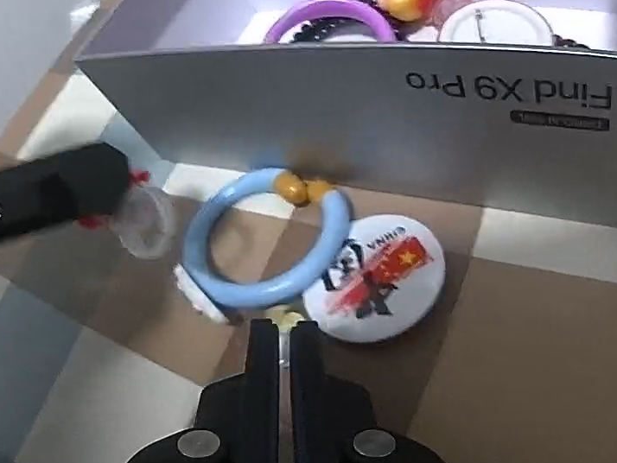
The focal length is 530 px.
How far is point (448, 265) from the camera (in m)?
0.15
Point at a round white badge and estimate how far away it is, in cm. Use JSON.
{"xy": [384, 278], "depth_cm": 14.4}
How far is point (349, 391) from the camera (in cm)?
9.5
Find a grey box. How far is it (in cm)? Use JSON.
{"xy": [537, 130], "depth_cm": 11.2}
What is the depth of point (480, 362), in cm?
12.6
